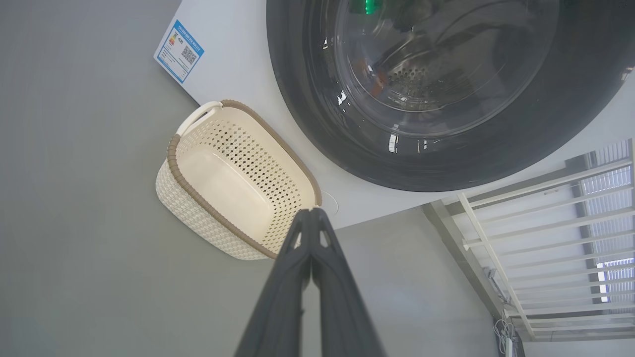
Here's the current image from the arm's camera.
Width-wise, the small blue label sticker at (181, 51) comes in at 66 millimetres.
